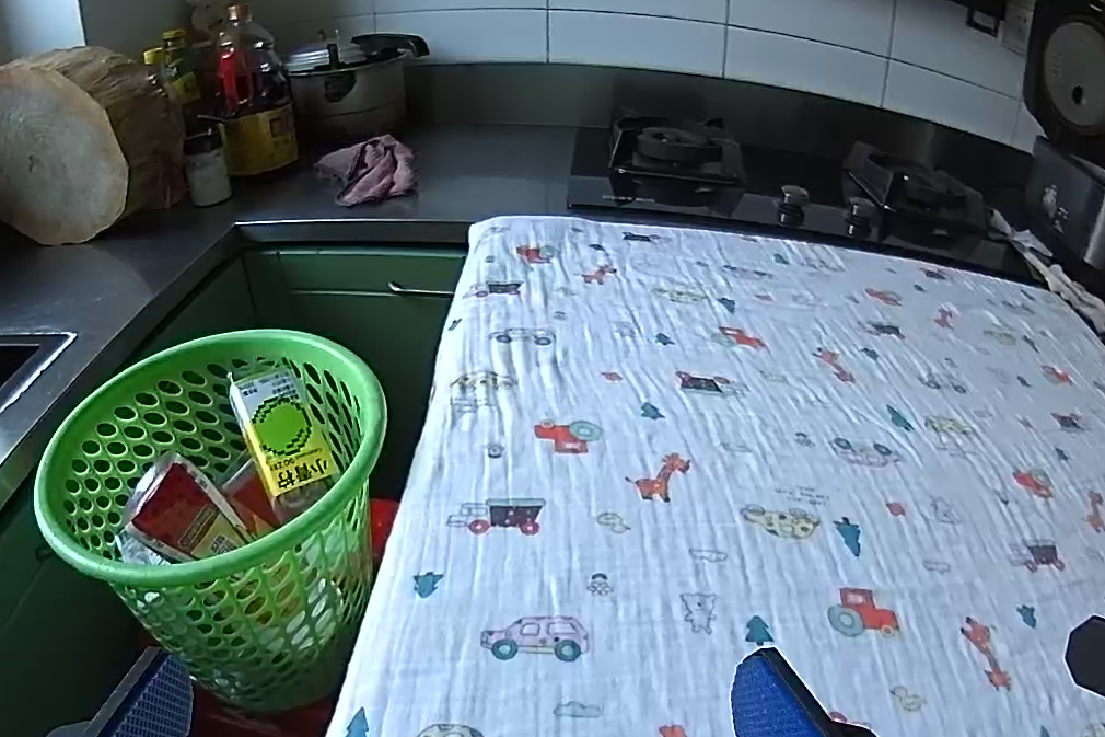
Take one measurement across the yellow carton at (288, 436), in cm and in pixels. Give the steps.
Physical size: about 5.6 cm
Endpoints: (251, 453), (320, 423)
Size in pixels = sqrt((320 - 251)^2 + (453 - 423)^2) = 75 px
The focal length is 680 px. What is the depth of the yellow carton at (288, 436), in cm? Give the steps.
Depth = focal length * physical size / size in pixels = 680 * 5.6 / 75 = 50.8 cm
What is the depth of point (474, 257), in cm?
67.1
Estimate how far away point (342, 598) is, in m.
0.49
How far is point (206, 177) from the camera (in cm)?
88.2
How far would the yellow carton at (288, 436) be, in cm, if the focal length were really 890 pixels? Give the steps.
Depth = focal length * physical size / size in pixels = 890 * 5.6 / 75 = 66.5 cm
